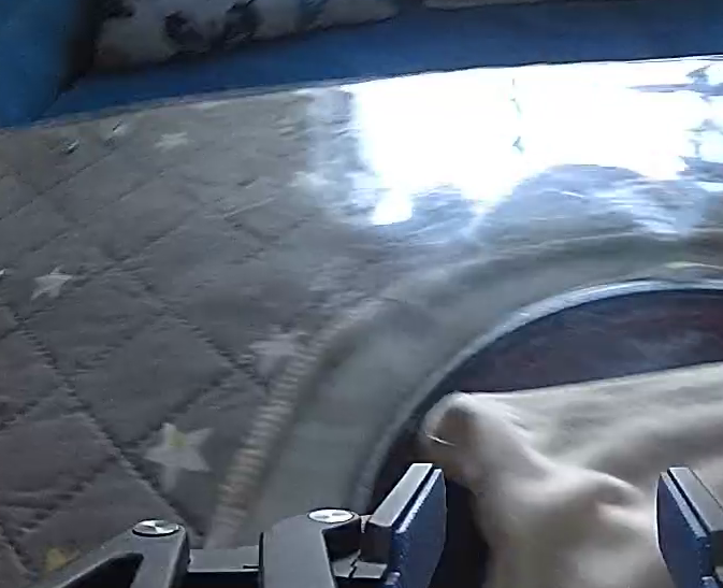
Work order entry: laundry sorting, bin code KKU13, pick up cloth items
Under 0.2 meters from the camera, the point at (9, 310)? no
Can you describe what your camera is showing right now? The jaws of a gripper are above a crumpled cream cloth lying partly over a dark round area with a pale rim, beside a grey quilted surface with a star pattern and a bright glare on it.
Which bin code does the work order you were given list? KKU13
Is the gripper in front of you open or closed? Open
